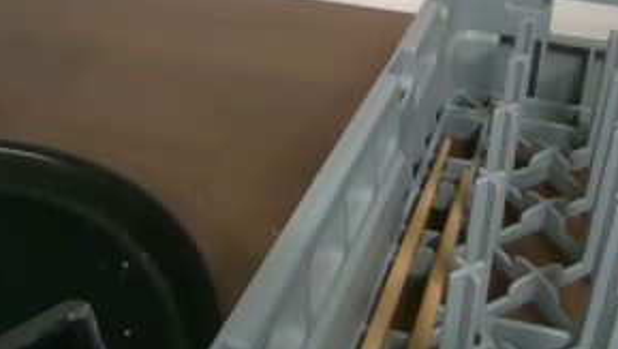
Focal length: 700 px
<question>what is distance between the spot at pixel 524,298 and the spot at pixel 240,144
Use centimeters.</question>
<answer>21.4cm</answer>
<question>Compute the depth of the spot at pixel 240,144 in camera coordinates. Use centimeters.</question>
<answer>45.8cm</answer>
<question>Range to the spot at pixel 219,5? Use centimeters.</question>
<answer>63.9cm</answer>
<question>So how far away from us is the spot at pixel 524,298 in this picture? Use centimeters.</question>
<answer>31.8cm</answer>
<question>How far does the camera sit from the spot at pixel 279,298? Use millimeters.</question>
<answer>214mm</answer>
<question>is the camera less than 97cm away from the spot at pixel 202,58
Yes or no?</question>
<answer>yes</answer>
